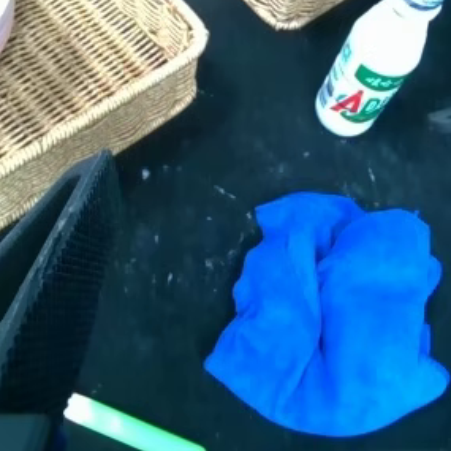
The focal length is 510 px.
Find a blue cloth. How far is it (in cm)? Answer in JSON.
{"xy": [318, 358], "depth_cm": 30.7}
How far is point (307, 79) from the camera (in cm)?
44.2
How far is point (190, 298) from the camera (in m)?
0.342
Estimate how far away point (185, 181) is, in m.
0.378
